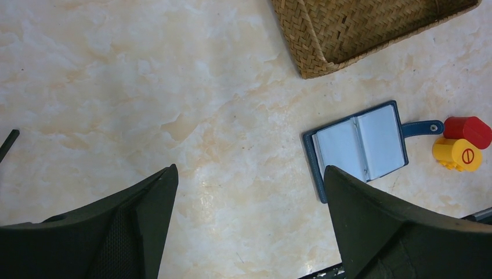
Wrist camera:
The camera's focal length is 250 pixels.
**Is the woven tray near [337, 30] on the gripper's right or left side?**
Pretty sure it's right.

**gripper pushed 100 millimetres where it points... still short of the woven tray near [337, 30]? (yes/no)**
Yes.

